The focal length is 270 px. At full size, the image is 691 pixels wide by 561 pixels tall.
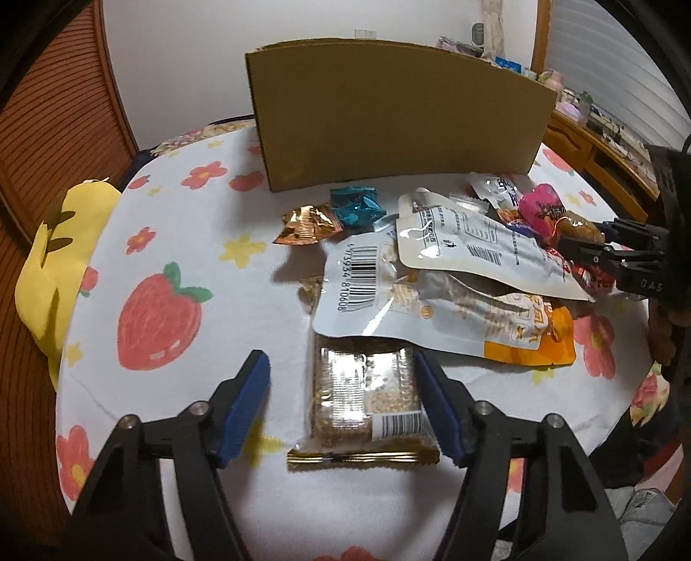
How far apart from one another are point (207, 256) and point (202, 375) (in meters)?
0.086

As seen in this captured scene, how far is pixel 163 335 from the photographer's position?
5.24 inches

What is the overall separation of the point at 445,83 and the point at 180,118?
2098mm

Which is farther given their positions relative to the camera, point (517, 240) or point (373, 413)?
point (517, 240)

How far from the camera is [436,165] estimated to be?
0.224 m

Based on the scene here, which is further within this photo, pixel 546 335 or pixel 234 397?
pixel 546 335

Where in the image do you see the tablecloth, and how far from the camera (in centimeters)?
(182, 242), 18.0 centimeters

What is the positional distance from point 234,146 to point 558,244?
0.362 meters

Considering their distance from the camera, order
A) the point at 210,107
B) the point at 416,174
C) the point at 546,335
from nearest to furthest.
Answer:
the point at 546,335 → the point at 416,174 → the point at 210,107

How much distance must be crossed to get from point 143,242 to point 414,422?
0.792 ft

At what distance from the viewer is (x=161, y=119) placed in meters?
1.327

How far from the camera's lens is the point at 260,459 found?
98 millimetres

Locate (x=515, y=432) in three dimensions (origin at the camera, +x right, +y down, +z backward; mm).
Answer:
(55, 47, -62)

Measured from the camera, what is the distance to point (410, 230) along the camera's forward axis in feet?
0.431

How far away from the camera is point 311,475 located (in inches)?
3.72

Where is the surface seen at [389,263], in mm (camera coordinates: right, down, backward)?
(22, -11, -125)

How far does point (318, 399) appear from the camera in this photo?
0.320 ft

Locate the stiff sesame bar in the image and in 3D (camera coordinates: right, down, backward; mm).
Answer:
(365, 399), at (9, 44, -97)

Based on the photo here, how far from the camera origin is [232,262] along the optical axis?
0.166m
